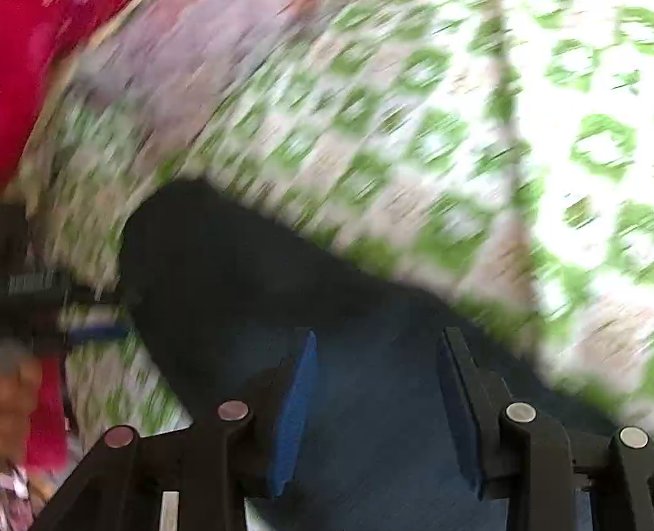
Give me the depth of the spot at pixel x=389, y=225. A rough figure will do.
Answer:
23 cm
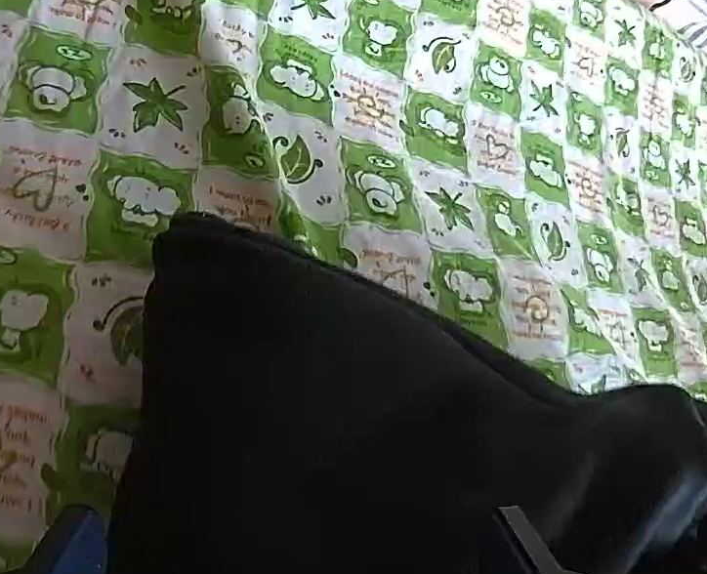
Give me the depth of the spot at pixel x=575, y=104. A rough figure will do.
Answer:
38 cm
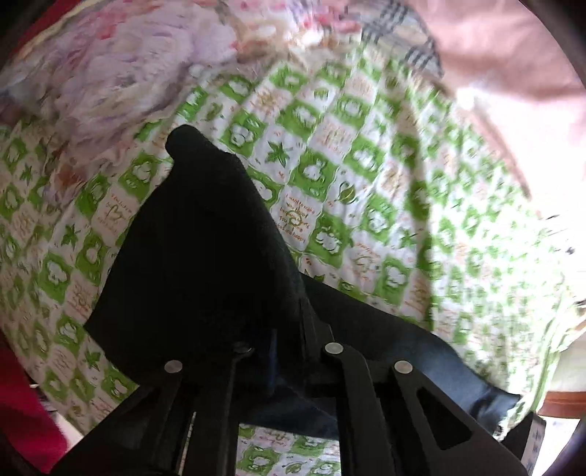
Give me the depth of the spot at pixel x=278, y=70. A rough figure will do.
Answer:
21 cm
